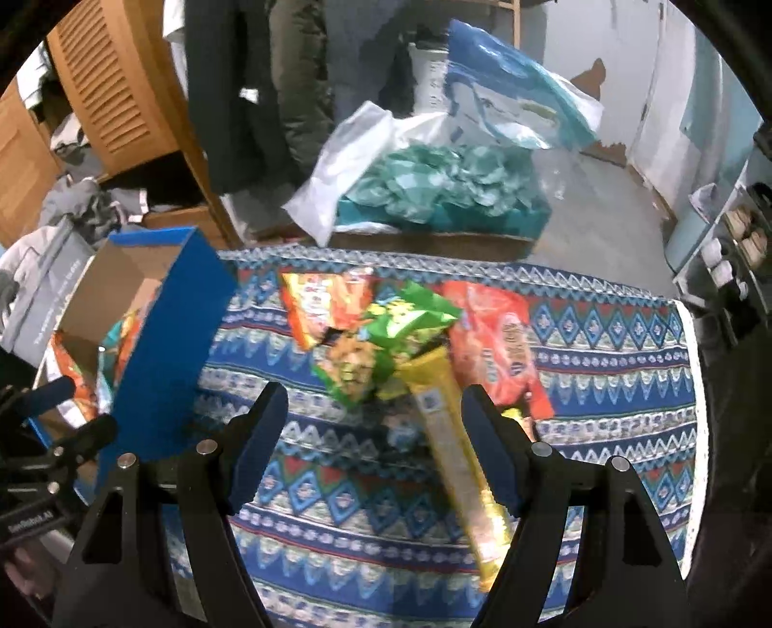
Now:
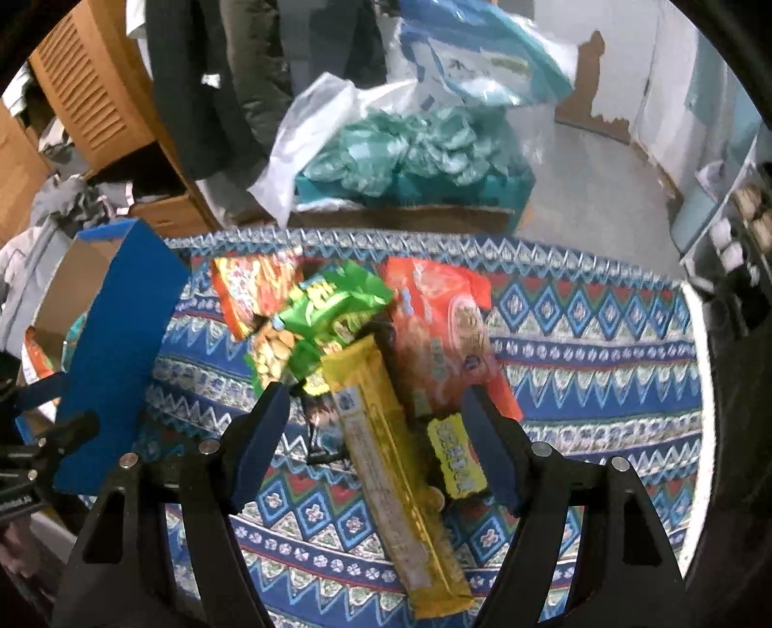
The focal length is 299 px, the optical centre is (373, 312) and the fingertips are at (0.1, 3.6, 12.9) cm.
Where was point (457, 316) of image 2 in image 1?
[504, 330]
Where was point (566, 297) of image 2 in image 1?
[583, 315]
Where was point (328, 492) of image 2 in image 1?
[397, 488]
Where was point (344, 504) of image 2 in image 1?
[411, 497]
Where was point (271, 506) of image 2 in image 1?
[342, 506]
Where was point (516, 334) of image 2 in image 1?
[546, 345]
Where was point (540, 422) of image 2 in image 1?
[567, 417]
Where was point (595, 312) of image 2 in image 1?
[606, 327]
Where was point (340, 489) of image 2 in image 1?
[409, 484]
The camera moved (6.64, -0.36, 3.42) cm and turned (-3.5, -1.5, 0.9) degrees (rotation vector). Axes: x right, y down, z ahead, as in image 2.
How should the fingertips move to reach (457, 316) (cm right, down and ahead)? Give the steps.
Match in image 1: (504, 330)
Lens distortion: too large to triangulate
Depth ≈ 22.9 cm
Right of the camera ≈ 6.6 cm
Down from the camera ≈ 0.3 cm
From the fingertips = (right, down, depth) - fingertips = (6.6, 0.3, 22.9) - (0.1, 3.6, 12.9) = (6.5, -3.3, 10.0) cm
Is that point where the fingertips would close? no
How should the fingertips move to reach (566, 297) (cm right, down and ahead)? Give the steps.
Match in image 1: (583, 315)
Lens distortion: too large to triangulate
Depth ≈ 24.4 cm
Right of the camera ≈ 18.6 cm
Down from the camera ≈ -1.4 cm
From the fingertips = (right, down, depth) - fingertips = (18.6, -1.4, 24.4) - (0.1, 3.6, 12.9) = (18.5, -5.0, 11.5) cm
Is that point where the fingertips would close? no
